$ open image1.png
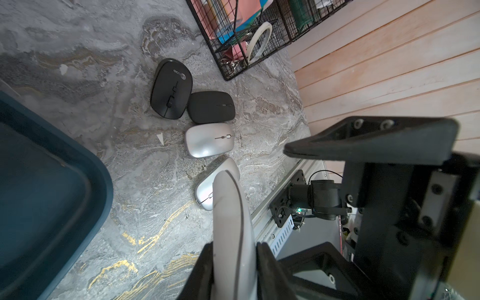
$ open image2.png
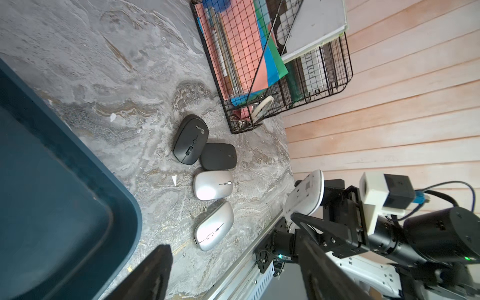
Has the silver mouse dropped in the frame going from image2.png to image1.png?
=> No
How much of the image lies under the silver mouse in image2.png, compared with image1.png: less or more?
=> Less
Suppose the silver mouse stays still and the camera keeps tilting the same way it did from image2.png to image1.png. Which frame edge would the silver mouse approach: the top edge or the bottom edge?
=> The top edge
